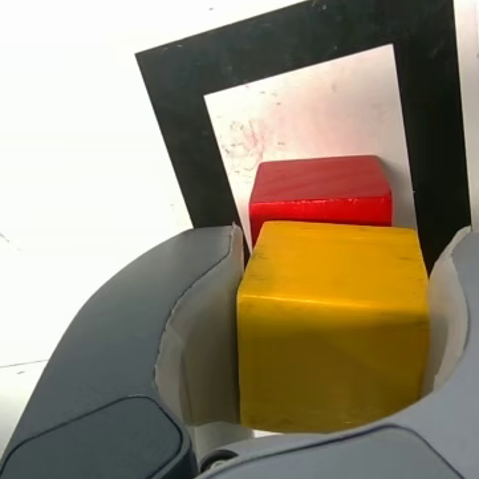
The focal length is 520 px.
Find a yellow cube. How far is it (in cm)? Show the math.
Pixel: (332, 312)
Endpoints: (238, 327), (427, 327)
Span in pixels = 427 − 238 = 189 px
Actual span ≈ 3.9 cm
Depth = focal length × actual span / span in pixels = 520 × 3.9 / 189 = 10.7 cm
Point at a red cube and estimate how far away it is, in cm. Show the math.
Pixel: (332, 189)
Endpoints: (250, 204), (388, 185)
Span in pixels = √((388 − 250)² + (204 − 185)²) = 139 px
Actual span ≈ 4.0 cm
Depth = focal length × actual span / span in pixels = 520 × 4.0 / 139 = 15.0 cm
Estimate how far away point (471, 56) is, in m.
0.156
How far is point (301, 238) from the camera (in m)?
0.132
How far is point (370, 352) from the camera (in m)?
0.108
